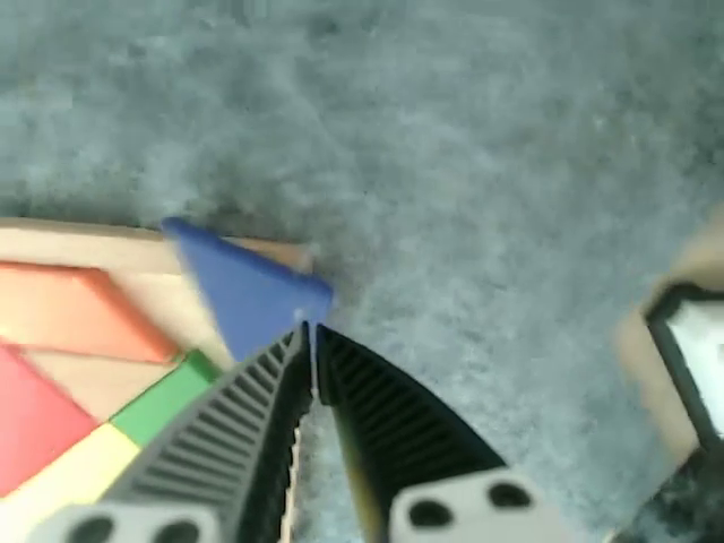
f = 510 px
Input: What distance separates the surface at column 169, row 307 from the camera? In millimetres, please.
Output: The camera is 150 millimetres from the surface at column 169, row 307.
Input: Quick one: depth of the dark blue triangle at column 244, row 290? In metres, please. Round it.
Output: 0.14 metres, roughly.
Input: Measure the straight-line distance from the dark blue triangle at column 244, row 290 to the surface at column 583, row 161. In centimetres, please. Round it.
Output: roughly 10 centimetres
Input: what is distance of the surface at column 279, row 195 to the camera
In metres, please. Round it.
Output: 0.14 metres or so.
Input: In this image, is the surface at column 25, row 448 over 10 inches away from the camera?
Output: no
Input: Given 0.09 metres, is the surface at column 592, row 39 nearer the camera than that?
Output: no
